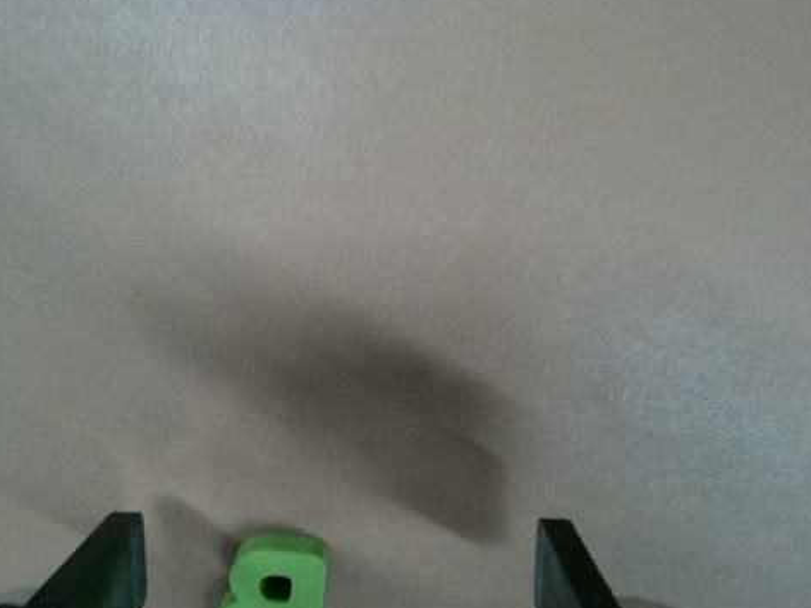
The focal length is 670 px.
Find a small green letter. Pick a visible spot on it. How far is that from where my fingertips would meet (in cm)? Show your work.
Where the fingertips would meet: pixel (341, 549), depth: about 16.4 cm
Small green letter: pixel (272, 607), depth: about 15.6 cm
Ahead = object depth - fingertip depth = 15.6 - 16.4 = -0.8 cm
Right of the fingertips: about -1.6 cm
Down from the fingertips: about 1.1 cm
Distance = sqrt(ahead^2 + right^2 + down^2) = sqrt((-0.8)^2 + (-1.6)^2 + 1.1^2) = 2.1 cm
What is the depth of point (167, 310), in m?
0.15
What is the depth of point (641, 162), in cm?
15.1
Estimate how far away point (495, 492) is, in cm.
16.2
